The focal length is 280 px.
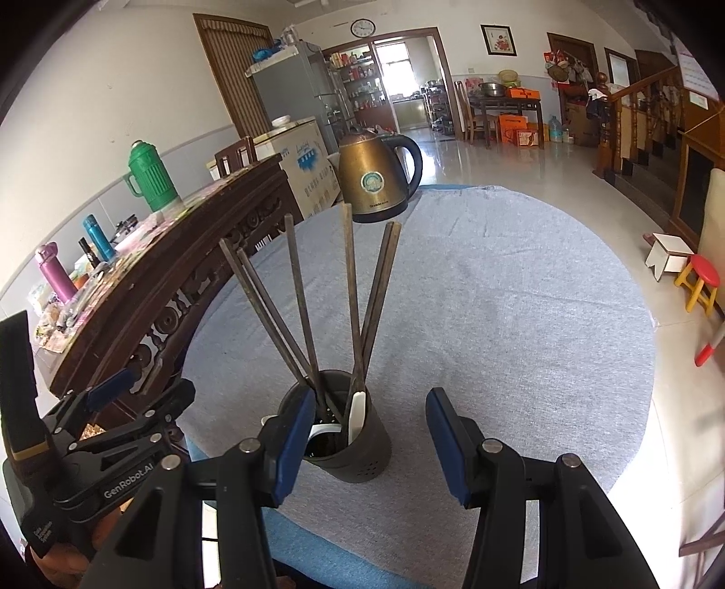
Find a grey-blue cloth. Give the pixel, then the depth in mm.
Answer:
(499, 326), 339 mm

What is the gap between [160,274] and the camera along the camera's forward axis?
462mm

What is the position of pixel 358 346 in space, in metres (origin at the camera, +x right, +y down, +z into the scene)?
(-0.007, 0.019, 0.194)

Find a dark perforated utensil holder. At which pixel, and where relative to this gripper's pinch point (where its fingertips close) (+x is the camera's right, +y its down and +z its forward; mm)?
[358, 453], offset (-8, 64, 63)

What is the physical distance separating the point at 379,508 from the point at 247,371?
287 millimetres

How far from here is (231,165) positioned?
1.255 metres

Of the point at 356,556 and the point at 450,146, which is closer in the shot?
the point at 356,556

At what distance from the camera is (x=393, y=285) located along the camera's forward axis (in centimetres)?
45.2

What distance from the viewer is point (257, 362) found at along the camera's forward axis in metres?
0.412

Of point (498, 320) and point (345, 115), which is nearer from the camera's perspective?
point (498, 320)

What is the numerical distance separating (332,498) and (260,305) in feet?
0.669

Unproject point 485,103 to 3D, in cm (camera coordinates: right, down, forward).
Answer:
(156.0, -287.6, 263.6)

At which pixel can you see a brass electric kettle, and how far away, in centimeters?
[379,175], 56.7 centimeters

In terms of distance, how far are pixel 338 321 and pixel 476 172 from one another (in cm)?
267.3

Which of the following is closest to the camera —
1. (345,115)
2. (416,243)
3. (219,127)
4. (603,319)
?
(603,319)

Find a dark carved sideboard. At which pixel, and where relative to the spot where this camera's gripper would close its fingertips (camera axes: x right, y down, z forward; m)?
(181, 245), offset (-0.422, -0.204, 0.382)

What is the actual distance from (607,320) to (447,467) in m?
0.373

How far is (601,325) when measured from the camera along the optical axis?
28.4 cm

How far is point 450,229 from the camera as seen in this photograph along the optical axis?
53.3 cm

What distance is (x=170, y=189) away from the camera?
0.768m

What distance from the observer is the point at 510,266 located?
1.355 feet

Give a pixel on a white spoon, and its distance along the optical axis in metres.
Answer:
[357,417], 0.190 metres
